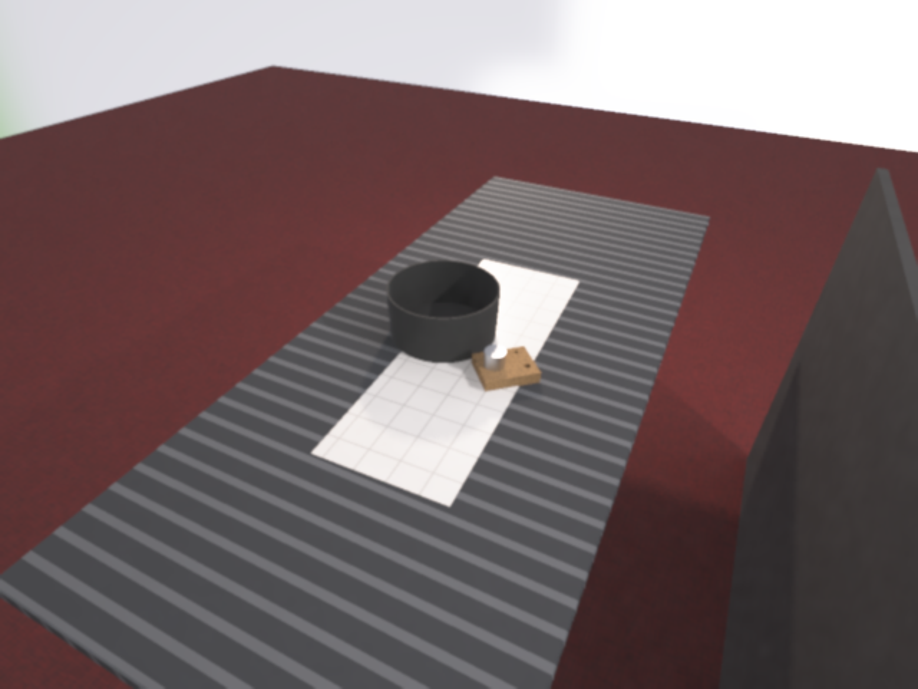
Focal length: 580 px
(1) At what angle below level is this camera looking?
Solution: 37 degrees
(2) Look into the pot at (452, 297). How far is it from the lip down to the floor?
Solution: 87 millimeters
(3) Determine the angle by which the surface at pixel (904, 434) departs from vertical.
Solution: 0 degrees
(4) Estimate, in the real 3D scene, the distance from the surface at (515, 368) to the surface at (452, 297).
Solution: 237 millimeters
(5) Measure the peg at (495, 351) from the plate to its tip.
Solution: 27 millimeters
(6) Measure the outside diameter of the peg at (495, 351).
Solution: 33 millimeters
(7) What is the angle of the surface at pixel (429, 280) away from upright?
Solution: 2 degrees
